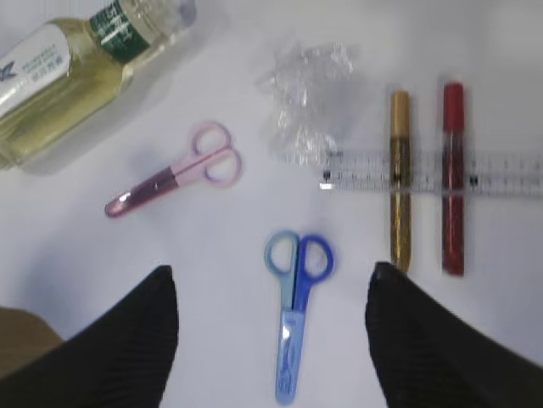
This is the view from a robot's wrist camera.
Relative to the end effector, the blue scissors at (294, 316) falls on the right.
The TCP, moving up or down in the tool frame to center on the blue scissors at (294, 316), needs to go 14 cm down.
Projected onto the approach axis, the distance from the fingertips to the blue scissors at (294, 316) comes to 14 cm.
